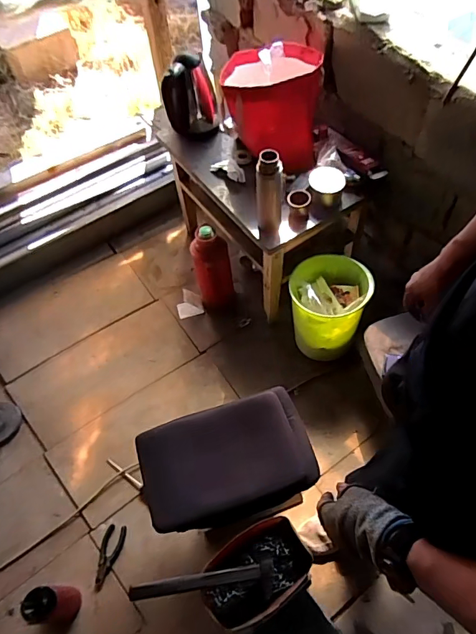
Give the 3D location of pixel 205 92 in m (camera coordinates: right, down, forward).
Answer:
(-0.089, -0.711, 1.486)

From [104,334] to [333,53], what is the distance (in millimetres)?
1137

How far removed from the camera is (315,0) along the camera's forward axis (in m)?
1.264

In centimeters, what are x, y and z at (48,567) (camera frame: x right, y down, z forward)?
(-50.8, 69.0, 117.1)

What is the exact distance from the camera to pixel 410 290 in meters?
0.663

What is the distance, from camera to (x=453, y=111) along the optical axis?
3.374ft

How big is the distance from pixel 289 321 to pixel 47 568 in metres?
1.034

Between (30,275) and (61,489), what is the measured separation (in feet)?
2.666

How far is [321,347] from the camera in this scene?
1.352 m

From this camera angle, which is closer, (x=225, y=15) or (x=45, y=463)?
(x=45, y=463)

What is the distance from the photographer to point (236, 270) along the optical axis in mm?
1685

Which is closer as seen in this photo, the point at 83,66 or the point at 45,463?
the point at 45,463

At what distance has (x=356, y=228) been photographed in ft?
4.869

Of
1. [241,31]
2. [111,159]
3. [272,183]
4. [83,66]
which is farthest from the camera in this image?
[83,66]

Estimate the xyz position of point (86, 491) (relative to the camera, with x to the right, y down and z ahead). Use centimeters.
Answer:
(-44.2, 52.4, 128.5)

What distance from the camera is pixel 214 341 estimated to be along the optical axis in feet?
5.091

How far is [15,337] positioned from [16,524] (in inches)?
25.43

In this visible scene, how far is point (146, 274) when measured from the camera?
1720mm

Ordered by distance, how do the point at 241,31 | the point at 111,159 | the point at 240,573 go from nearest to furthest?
the point at 240,573 → the point at 241,31 → the point at 111,159

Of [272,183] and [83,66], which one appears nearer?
[272,183]

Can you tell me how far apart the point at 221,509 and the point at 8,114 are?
2205 mm

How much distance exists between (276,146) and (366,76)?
11.99 inches

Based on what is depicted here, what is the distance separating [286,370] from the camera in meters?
1.452
